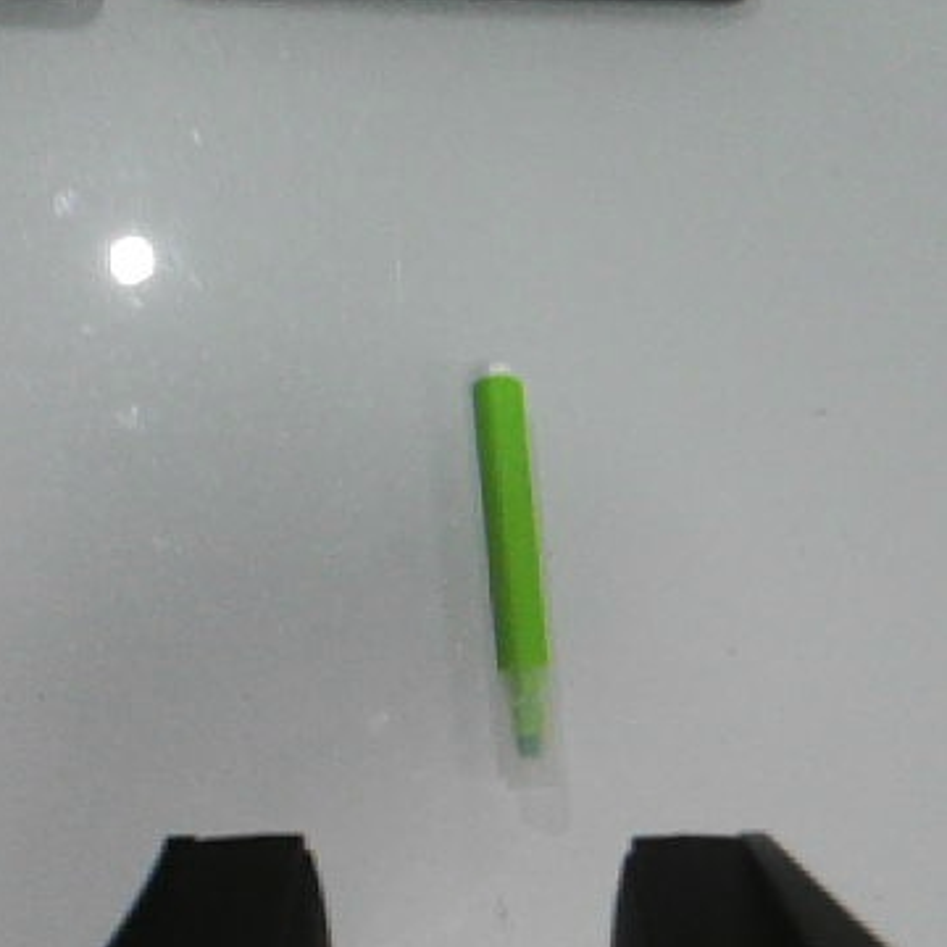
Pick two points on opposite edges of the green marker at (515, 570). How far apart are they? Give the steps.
Real span ≈ 11.9 cm
Endpoints: (497, 366), (532, 757)
Span in the image = √((532 − 497)² + (757 − 366)²) = 393 px
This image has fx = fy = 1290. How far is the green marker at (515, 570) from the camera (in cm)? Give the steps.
Depth = focal length × real span ÷ span in the image = 1290 × 11.9 ÷ 393 = 39.1 cm
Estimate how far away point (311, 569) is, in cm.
39.9
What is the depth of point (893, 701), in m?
0.39
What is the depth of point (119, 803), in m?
0.38
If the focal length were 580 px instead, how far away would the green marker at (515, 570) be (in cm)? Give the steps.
Depth = focal length × real span ÷ span in the image = 580 × 11.9 ÷ 393 = 17.6 cm
